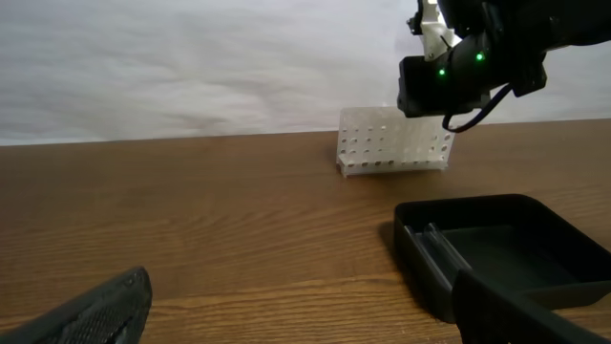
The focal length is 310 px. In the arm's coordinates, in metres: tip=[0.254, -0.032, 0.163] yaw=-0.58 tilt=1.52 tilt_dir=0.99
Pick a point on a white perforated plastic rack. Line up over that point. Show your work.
White perforated plastic rack: at (389, 142)
Spot straight below the gripper: below the image
Error right in the image ~ 0.129 m
Error up in the image ~ 0.370 m
Image right, in the arm's axes = (cos(yaw), sin(yaw)) = (cos(-0.58), sin(-0.58)) = (0.836, -0.548)
Image up, in the arm's axes = (-sin(yaw), cos(yaw)) = (0.548, 0.836)
Move = error right * image right + error up * image up = 0.129 * (0.836, -0.548) + 0.370 * (0.548, 0.836) = (0.311, 0.239) m
Goal = tip + move = (0.254, -0.032) + (0.311, 0.239) = (0.565, 0.207) m
Distance to move = sqrt(0.311**2 + 0.239**2) = 0.392 m
Lined up before the move (within 0.02 m)? 0.392 >= 0.02, so no
